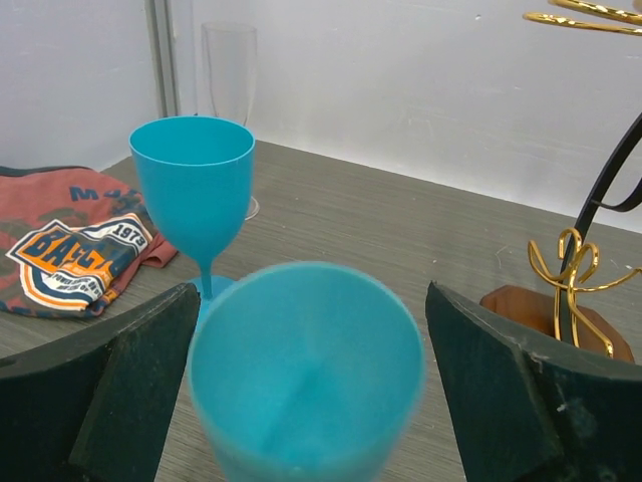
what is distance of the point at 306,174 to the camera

60.6 cm

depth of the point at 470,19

52.2 cm

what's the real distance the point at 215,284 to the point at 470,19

47.8 cm

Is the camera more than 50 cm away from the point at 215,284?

no

